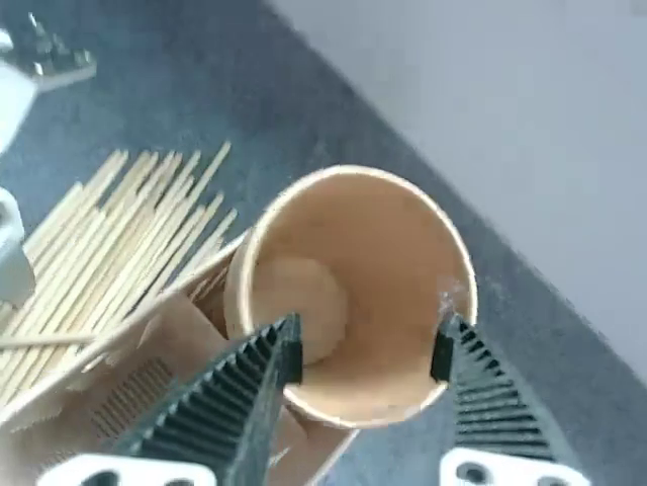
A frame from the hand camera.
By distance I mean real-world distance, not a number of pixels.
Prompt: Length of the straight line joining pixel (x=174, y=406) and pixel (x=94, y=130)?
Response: 29.0cm

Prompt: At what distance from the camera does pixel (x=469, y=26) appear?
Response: 30.8cm

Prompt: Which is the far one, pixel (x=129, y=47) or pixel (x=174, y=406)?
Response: pixel (x=129, y=47)

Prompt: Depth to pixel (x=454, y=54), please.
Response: 32.8cm

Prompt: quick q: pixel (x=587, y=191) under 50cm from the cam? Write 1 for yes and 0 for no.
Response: 1

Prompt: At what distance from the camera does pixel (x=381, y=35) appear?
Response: 35.8cm

